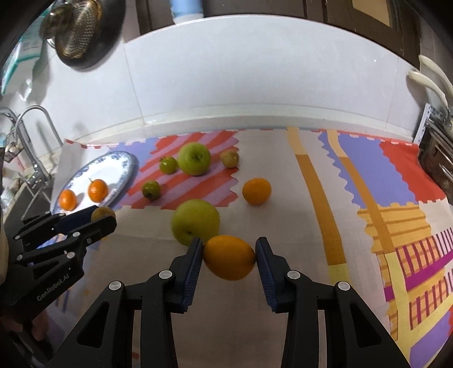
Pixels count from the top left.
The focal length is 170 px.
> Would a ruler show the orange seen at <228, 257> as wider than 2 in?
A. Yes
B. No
B
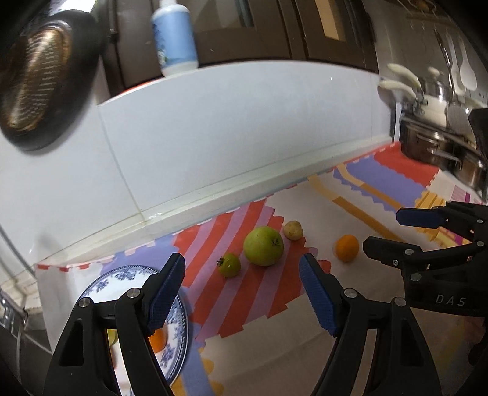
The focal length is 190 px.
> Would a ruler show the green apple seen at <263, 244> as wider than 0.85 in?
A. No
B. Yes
B
